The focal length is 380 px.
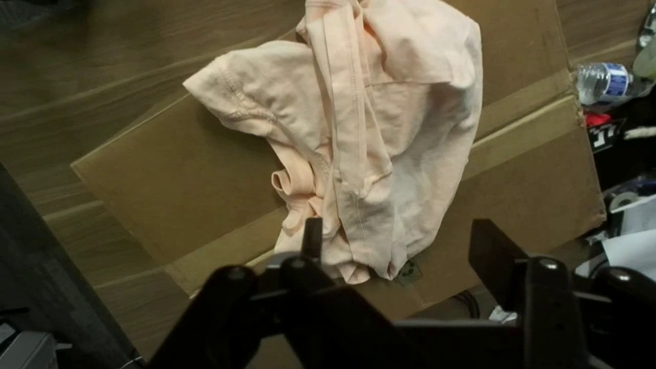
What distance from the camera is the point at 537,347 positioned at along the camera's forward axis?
77mm

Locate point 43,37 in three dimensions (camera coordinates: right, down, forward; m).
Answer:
(-0.411, -0.215, 0.540)

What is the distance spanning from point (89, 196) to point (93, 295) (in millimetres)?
1224

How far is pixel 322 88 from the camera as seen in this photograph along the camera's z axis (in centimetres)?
30.0

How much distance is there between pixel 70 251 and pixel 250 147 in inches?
21.44

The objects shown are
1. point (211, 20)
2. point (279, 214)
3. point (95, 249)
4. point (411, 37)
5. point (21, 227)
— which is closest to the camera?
point (411, 37)

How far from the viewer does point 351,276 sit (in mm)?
405

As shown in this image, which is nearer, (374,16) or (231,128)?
(374,16)

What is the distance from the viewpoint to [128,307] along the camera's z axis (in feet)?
2.484

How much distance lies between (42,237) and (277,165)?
156.1 cm

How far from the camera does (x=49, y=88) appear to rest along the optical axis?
569 millimetres

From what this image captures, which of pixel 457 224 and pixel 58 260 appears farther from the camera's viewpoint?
pixel 58 260

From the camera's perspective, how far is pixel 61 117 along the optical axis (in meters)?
0.588

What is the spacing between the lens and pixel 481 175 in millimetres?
395

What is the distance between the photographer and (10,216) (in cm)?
143.1

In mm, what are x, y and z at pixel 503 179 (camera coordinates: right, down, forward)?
(185, -8, 400)

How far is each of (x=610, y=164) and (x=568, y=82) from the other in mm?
453

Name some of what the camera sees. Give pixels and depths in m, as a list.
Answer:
- t-shirt [421,113]: 0.301 m
